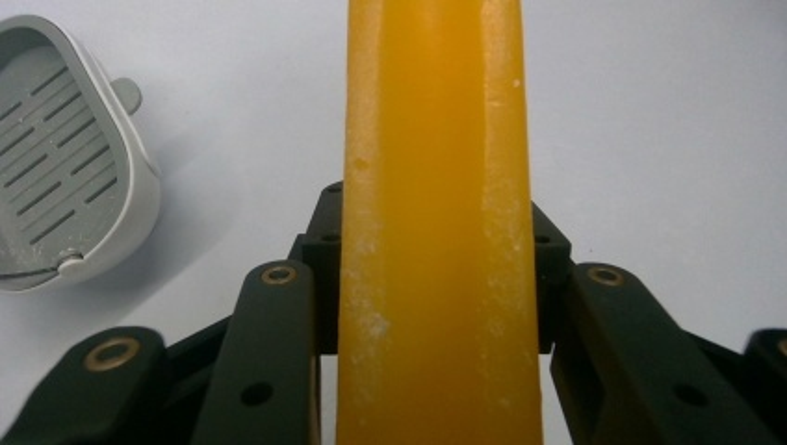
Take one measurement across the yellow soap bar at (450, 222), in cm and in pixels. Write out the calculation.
True span ≈ 3.4 cm
Endpoints: (344, 222), (531, 222)
Apparent span = 531 - 344 = 187 px
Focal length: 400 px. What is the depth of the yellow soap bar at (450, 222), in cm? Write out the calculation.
Depth = focal length · true span / apparent span = 400 · 3.4 / 187 = 7.3 cm
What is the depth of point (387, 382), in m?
0.068
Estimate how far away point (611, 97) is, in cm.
26.0
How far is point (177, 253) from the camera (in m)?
0.210
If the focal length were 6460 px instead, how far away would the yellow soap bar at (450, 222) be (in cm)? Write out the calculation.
Depth = focal length · true span / apparent span = 6460 · 3.4 / 187 = 117.5 cm
